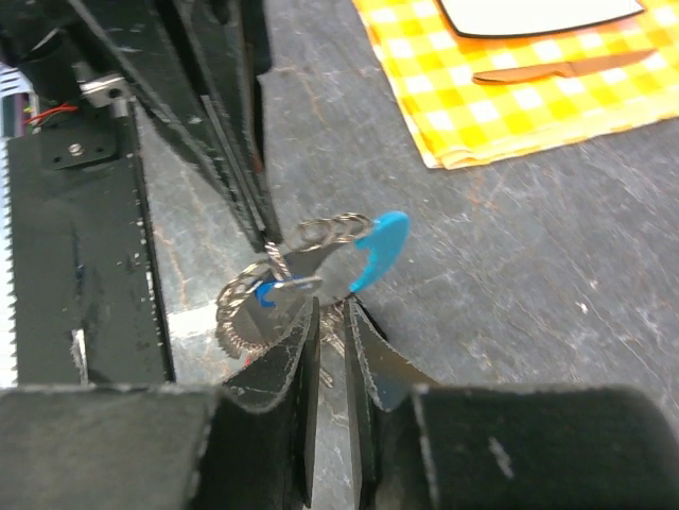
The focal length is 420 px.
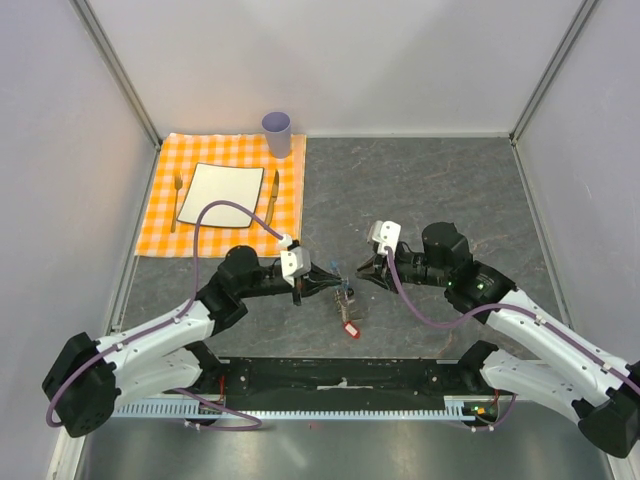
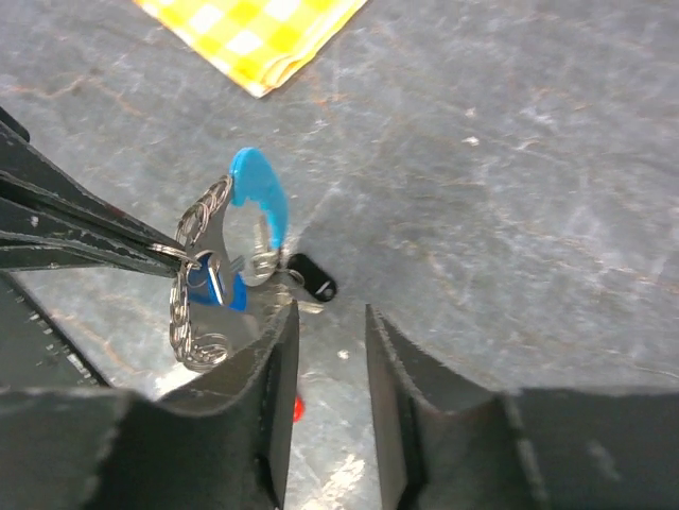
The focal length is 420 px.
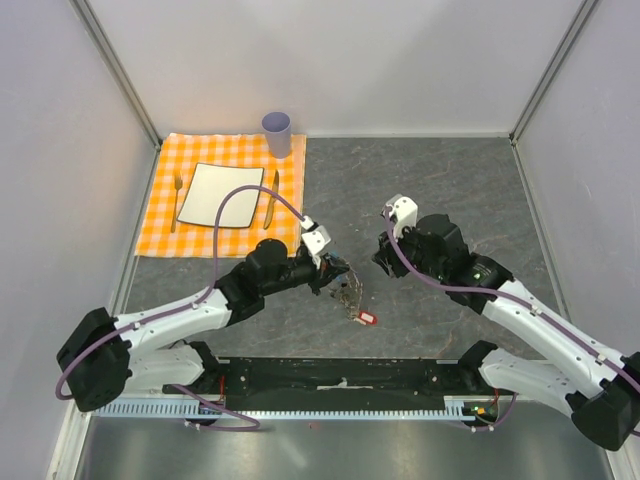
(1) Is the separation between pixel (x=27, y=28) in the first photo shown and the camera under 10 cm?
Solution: no
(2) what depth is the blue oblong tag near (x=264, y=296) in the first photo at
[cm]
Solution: ~17.7 cm
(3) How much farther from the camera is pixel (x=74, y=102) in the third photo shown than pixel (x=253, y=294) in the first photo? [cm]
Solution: 21.3 cm
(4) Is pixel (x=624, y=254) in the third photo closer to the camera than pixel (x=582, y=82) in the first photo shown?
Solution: yes
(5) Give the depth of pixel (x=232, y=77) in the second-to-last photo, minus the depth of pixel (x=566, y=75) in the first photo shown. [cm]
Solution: -7.0 cm
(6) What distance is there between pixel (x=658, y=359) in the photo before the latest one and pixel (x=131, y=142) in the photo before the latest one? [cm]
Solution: ~46.4 cm
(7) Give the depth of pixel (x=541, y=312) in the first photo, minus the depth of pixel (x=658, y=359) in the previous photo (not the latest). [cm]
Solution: 5.9 cm
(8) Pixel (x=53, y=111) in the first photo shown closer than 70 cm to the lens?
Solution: yes
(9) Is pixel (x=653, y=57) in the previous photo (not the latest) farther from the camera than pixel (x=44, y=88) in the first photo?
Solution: no
